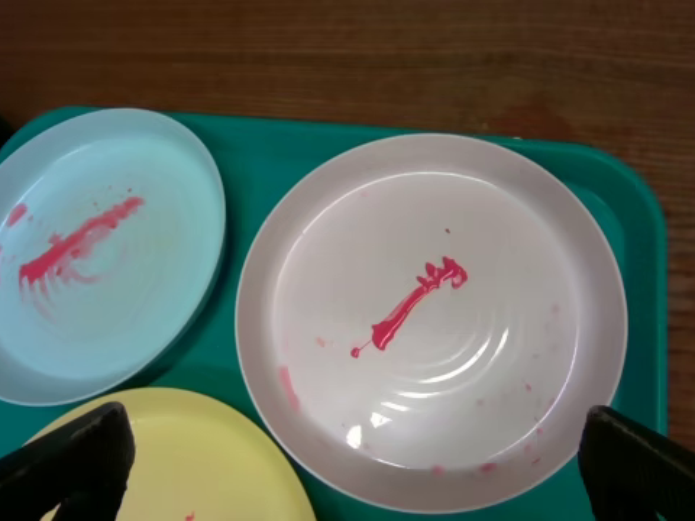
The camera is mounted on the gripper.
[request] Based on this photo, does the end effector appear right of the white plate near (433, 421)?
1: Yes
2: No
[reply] 2
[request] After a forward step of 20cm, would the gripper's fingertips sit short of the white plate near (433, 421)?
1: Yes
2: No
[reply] 2
